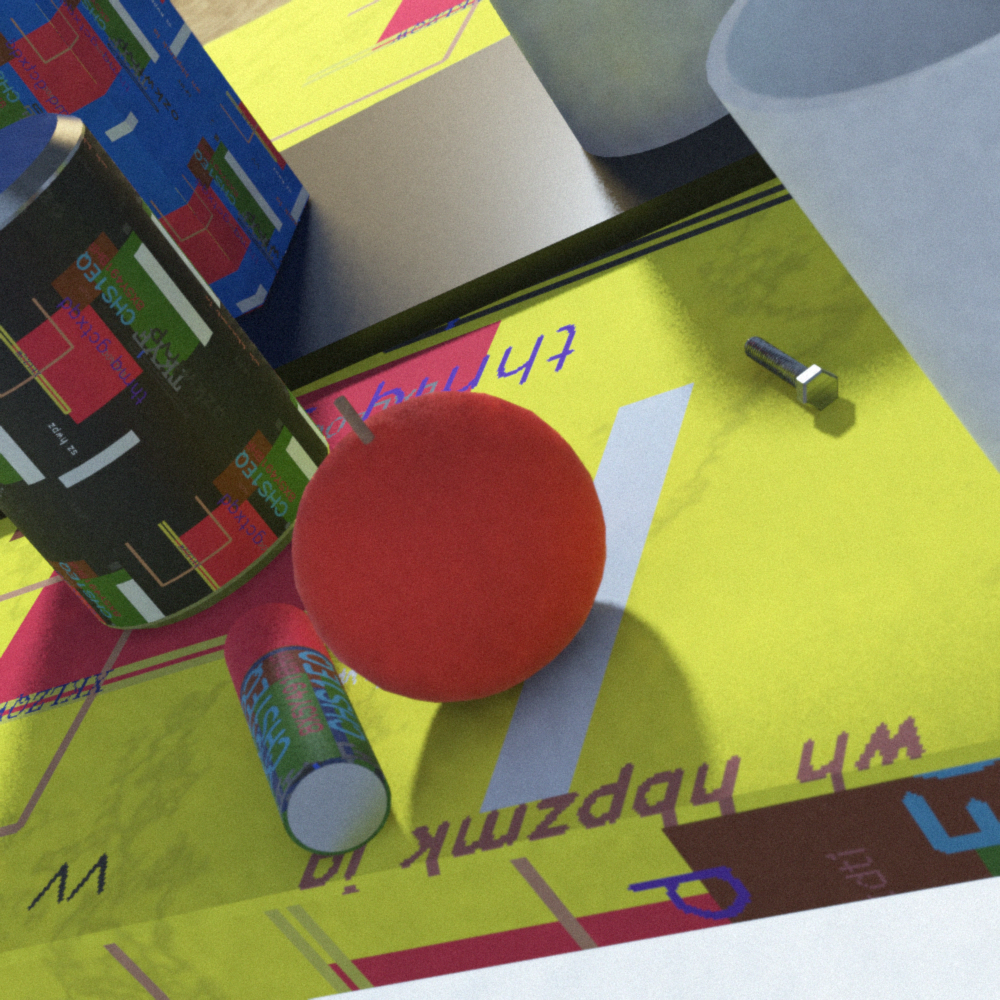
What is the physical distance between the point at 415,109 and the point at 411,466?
1.071ft

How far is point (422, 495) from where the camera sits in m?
0.37

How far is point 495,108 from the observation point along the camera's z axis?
63.7 centimetres

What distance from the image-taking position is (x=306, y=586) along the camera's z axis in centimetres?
38.8

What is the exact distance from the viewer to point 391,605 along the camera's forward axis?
374 mm

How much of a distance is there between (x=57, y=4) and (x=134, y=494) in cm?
17.0

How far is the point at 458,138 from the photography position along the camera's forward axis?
0.64 m

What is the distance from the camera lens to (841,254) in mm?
282

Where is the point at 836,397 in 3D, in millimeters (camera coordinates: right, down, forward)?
(68, -21, 418)

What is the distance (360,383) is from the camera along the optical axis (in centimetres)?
55.7

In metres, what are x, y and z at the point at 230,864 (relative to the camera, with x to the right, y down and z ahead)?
(-0.054, 0.073, 0.412)

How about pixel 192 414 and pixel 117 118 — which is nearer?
pixel 192 414

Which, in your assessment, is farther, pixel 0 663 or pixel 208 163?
pixel 208 163

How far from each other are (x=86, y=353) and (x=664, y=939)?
1291 mm

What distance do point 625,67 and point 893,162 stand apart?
0.937 ft

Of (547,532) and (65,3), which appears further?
(65,3)

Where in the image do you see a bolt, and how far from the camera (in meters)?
(803, 378), 0.416 meters

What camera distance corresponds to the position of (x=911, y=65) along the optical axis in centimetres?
30.9
